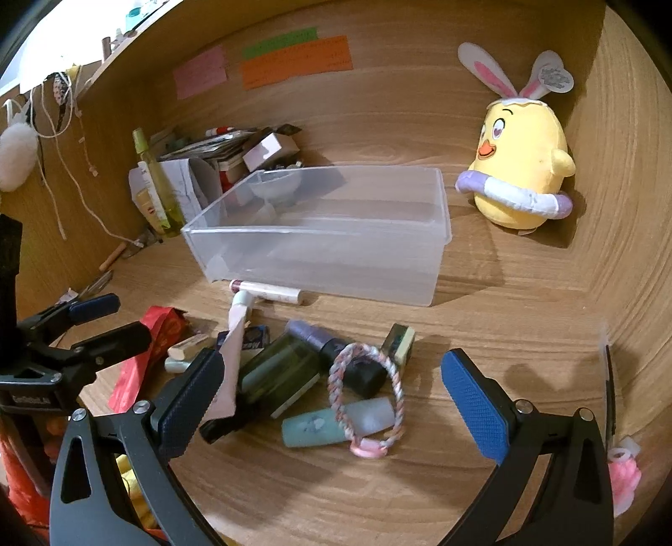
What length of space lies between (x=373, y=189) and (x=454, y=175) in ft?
0.58

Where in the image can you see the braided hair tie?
(366, 395)

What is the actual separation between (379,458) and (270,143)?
1.397 ft

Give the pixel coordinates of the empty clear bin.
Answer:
(437, 235)

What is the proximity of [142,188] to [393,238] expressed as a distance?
0.48m

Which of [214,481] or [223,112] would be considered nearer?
[214,481]

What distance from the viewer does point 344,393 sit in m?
0.17

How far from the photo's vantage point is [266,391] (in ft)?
0.49

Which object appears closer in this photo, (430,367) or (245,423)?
(245,423)

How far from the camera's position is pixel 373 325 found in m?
0.21

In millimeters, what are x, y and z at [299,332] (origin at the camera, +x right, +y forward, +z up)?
(-25, 198, -41)

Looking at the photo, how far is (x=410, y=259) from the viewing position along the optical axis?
0.624 ft

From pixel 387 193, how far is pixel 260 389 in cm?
27.2

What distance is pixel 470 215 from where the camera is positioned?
1.060ft

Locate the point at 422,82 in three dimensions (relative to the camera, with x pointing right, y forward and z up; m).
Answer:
(0.139, 0.294, 0.300)

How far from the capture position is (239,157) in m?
0.39

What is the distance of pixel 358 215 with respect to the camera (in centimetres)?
35.1

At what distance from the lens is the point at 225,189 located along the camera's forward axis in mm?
409

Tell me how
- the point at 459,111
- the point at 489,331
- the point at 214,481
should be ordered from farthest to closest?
the point at 459,111 → the point at 489,331 → the point at 214,481
